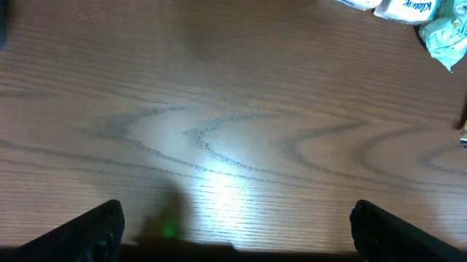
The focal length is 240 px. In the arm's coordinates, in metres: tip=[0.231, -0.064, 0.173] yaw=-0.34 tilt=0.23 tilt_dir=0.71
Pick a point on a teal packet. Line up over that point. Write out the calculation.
Teal packet: at (443, 33)
Spot straight below the gripper: (215, 120)
Offset right in the image ≈ 0.237 m
Offset up in the image ≈ 0.097 m
Image right, in the arm's axes = (cos(yaw), sin(yaw)) = (cos(-0.34), sin(-0.34)) = (0.943, -0.333)
Image up, in the arm's axes = (-sin(yaw), cos(yaw)) = (0.333, 0.943)
Move = offset right × image right + offset up × image up = 0.237 × (0.943, -0.333) + 0.097 × (0.333, 0.943) = (0.256, 0.013) m
New position = tip + move = (0.231, -0.064) + (0.256, 0.013) = (0.487, -0.051) m
Length of the move = √(0.256² + 0.013²) = 0.256 m
Lined up to begin with (within 0.02 m)? 0.256 ≥ 0.02, so no
